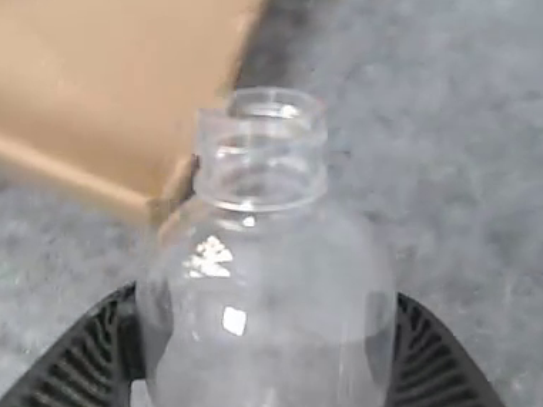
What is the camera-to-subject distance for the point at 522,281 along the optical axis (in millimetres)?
247

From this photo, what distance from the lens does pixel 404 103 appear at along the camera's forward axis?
0.857ft

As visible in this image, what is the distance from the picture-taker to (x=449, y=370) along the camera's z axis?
0.105 metres

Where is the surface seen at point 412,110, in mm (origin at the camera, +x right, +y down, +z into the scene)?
(57, -38, 261)

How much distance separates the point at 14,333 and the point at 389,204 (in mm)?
148

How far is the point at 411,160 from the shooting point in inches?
10.07

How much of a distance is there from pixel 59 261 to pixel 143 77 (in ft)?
0.263

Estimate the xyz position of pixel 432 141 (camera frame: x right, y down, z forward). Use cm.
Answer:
(6.5, -2.5, 25.8)

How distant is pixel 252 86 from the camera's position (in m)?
0.259

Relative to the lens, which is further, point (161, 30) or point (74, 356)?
point (161, 30)

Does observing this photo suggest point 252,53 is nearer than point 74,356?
No

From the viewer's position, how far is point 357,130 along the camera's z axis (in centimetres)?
25.7

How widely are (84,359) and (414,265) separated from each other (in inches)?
6.47

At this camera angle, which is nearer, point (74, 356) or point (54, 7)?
point (74, 356)

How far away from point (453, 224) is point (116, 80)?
0.146 m

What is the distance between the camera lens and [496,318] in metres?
0.244

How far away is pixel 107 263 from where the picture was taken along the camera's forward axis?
241mm
